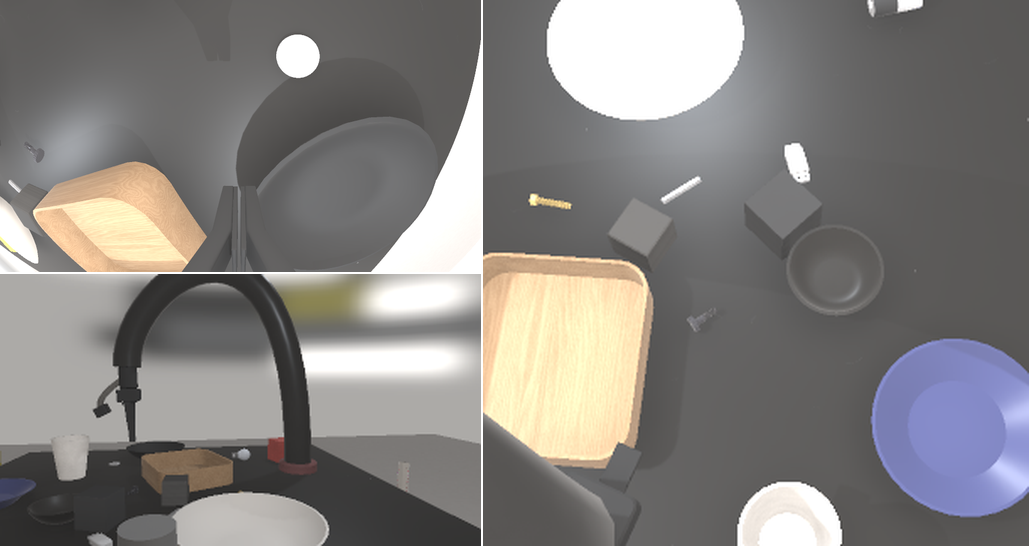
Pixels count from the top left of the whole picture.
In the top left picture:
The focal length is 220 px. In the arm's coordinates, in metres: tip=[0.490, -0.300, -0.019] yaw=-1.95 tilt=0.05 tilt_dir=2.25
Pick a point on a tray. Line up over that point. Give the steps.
Tray: at (119, 225)
Where the gripper would land: (242, 130)
Offset right in the image ≈ -0.124 m
Offset up in the image ≈ -0.108 m
Image right, in the arm's axes = (cos(yaw), sin(yaw)) = (cos(-1.95), sin(-1.95)) = (-0.370, -0.929)
Image up, in the arm's axes = (-sin(yaw), cos(yaw)) = (0.929, -0.370)
Move = offset right × image right + offset up × image up = -0.124 × (-0.370, -0.929) + (-0.108) × (0.929, -0.370) = (-0.054, 0.155) m
Goal = tip + move = (0.490, -0.300) + (-0.054, 0.155) = (0.436, -0.145) m
Distance to move = √((-0.054)² + 0.155²) = 0.164 m
Lined up already (within 0.02 m)? 0.164 ≥ 0.02, so no
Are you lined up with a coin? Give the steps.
Coin: at (297, 56)
Where the gripper would land: (242, 130)
Offset right in the image ≈ 0.031 m
Offset up in the image ≈ 0.048 m
Image right, in the arm's axes = (cos(yaw), sin(yaw)) = (cos(-1.95), sin(-1.95)) = (-0.370, -0.929)
Image up, in the arm's axes = (-sin(yaw), cos(yaw)) = (0.929, -0.370)
Move = offset right × image right + offset up × image up = 0.031 × (-0.370, -0.929) + 0.048 × (0.929, -0.370) = (0.033, -0.047) m
Goal = tip + move = (0.490, -0.300) + (0.033, -0.047) = (0.523, -0.347) m
Distance to move = √(0.033² + (-0.047)²) = 0.057 m
Lined up (within 0.02 m)? 0.057 ≥ 0.02, so no
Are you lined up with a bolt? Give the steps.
Bolt: at (36, 153)
Where the gripper would land: (242, 130)
Offset right in the image ≈ -0.193 m
Offset up in the image ≈ -0.022 m
Image right, in the arm's axes = (cos(yaw), sin(yaw)) = (cos(-1.95), sin(-1.95)) = (-0.370, -0.929)
Image up, in the arm's axes = (-sin(yaw), cos(yaw)) = (0.929, -0.370)
Move = offset right × image right + offset up × image up = -0.193 × (-0.370, -0.929) + (-0.022) × (0.929, -0.370) = (0.051, 0.187) m
Goal = tip + move = (0.490, -0.300) + (0.051, 0.187) = (0.541, -0.113) m
Distance to move = √(0.051² + 0.187²) = 0.194 m
Lined up (within 0.02 m)? 0.194 ≥ 0.02, so no
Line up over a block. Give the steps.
Block: at (27, 206)
Where the gripper would land: (242, 130)
Offset right in the image ≈ -0.235 m
Offset up in the image ≈ -0.080 m
Image right, in the arm's axes = (cos(yaw), sin(yaw)) = (cos(-1.95), sin(-1.95)) = (-0.370, -0.929)
Image up, in the arm's axes = (-sin(yaw), cos(yaw)) = (0.929, -0.370)
Move = offset right × image right + offset up × image up = -0.235 × (-0.370, -0.929) + (-0.080) × (0.929, -0.370) = (0.013, 0.248) m
Goal = tip + move = (0.490, -0.300) + (0.013, 0.248) = (0.503, -0.052) m
Distance to move = √(0.013² + 0.248²) = 0.248 m
Lined up already (within 0.02 m)? 0.248 ≥ 0.02, so no
